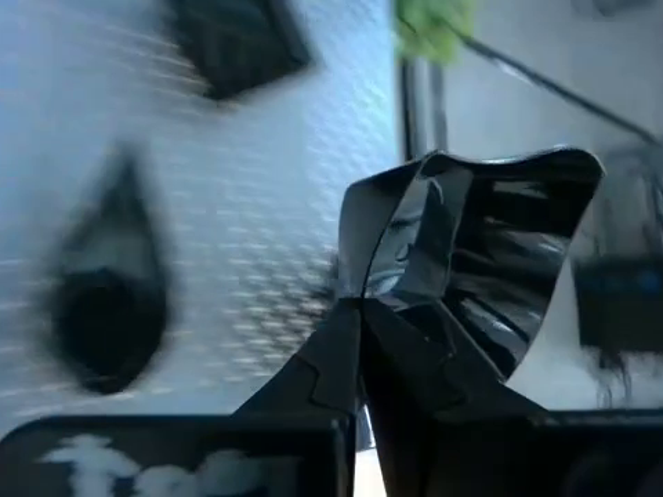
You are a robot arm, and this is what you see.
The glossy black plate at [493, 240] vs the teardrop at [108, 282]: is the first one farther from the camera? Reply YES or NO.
NO

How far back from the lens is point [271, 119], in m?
~0.24m

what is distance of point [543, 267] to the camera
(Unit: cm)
~13cm

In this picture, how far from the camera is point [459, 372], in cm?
~7cm

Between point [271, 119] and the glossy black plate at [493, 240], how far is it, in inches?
~6in

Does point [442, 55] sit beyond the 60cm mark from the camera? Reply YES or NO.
NO

